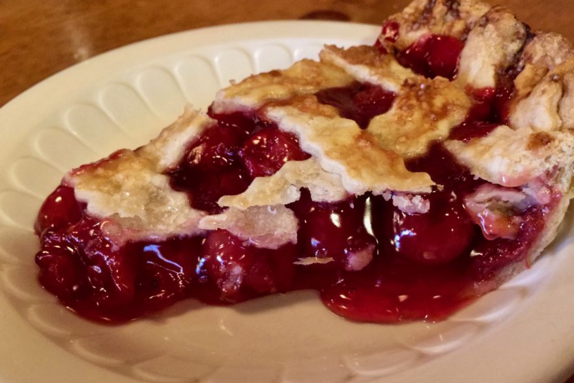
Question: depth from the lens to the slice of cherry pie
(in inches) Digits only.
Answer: 7.1

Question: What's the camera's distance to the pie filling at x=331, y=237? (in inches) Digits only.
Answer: 7.4

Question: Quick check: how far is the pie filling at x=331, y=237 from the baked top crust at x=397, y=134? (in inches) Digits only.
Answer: 1.1

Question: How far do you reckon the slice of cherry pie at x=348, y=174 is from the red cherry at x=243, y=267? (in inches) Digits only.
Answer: 1.2

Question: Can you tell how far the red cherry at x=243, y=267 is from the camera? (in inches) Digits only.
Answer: 7.4

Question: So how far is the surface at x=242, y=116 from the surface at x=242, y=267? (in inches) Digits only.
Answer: 1.6

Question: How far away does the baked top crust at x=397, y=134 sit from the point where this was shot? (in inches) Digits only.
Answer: 7.6

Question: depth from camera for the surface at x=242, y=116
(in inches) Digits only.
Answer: 8.2

